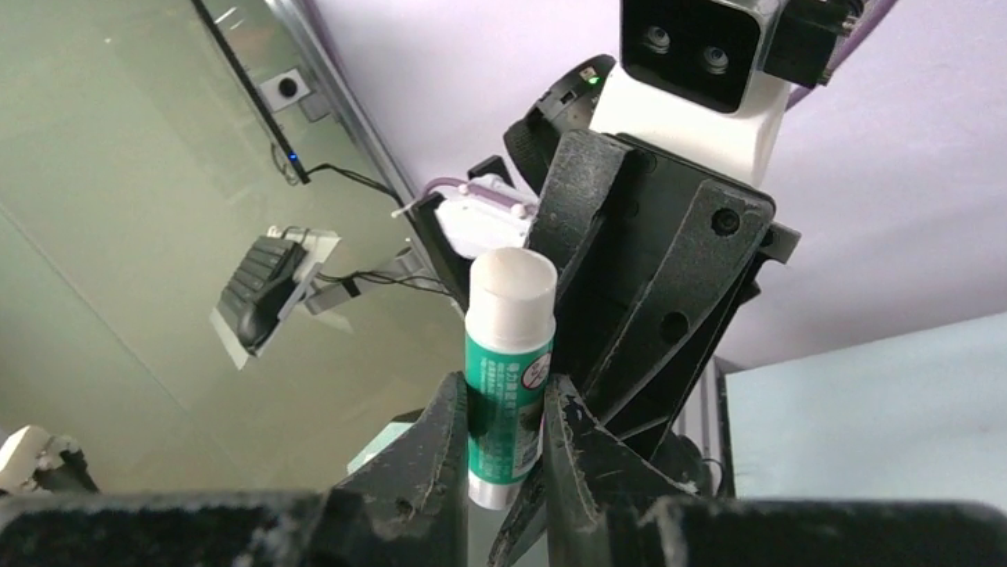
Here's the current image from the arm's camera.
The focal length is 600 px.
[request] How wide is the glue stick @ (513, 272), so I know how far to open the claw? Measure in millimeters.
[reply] approx. 17 millimeters
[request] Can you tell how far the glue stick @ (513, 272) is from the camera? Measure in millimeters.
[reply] approx. 113 millimeters
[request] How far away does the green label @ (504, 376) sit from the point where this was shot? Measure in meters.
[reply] approx. 0.120 meters
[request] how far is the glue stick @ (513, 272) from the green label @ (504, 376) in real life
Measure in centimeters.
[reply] approx. 2.2 centimeters
